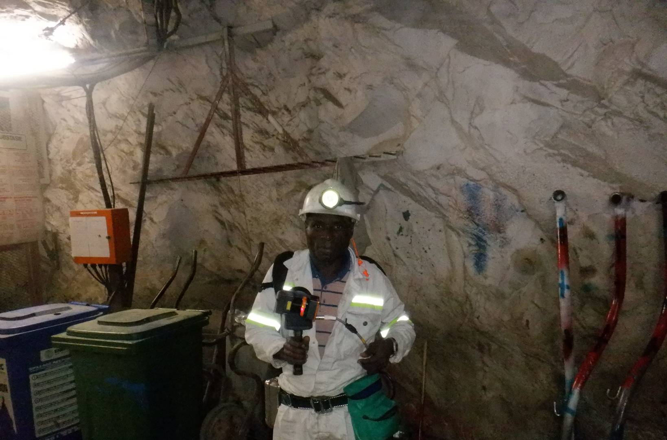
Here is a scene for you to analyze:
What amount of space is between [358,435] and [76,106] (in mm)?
5316

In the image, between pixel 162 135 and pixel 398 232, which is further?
pixel 162 135

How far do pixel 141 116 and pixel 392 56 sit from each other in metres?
3.12

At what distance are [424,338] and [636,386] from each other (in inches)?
59.7

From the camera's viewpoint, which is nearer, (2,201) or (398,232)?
(398,232)

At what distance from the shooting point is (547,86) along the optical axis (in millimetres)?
2527

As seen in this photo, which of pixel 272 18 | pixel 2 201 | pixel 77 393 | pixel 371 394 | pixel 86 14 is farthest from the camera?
pixel 2 201

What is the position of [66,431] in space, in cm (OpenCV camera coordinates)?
(-202, 160, 280)

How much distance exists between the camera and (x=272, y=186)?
3891 mm

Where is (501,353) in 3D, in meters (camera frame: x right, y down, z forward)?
(1.35, 1.07, 2.97)

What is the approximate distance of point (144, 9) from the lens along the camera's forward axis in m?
3.55

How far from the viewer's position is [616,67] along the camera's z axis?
2.32 metres

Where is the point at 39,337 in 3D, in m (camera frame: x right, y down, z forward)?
(-2.18, 0.87, 2.75)

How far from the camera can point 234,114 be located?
369 centimetres

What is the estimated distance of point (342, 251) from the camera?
7.64 feet

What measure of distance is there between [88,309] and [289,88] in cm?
264

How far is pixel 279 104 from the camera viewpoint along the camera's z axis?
3607mm

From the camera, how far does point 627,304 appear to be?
2.43 m

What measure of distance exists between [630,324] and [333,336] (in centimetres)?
196

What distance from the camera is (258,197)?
158 inches

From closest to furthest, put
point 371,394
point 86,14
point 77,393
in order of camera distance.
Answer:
point 371,394 < point 77,393 < point 86,14

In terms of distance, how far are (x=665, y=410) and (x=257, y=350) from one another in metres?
2.62

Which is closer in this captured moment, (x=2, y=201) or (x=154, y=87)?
(x=154, y=87)
